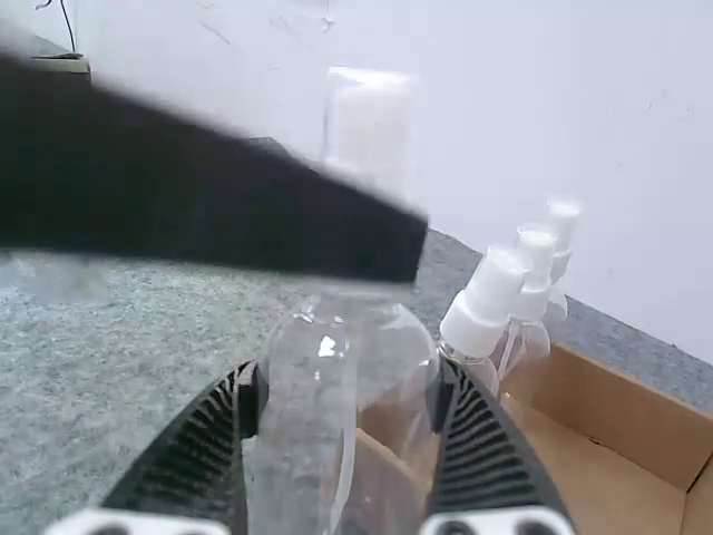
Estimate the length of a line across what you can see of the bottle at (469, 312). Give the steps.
Physical size ≈ 2.2 cm
Endpoints: (449, 307), (507, 322)
Size in pixels = √((507 - 449)² + (322 - 307)²) = 60 px
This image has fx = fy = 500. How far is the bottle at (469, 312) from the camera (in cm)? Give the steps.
Depth = focal length × physical size / size in pixels = 500 × 2.2 / 60 = 18.3 cm
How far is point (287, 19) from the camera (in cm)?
60.8
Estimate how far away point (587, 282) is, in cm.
44.4
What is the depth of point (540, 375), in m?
0.312
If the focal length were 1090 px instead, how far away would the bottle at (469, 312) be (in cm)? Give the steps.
Depth = focal length × physical size / size in pixels = 1090 × 2.2 / 60 = 40.0 cm
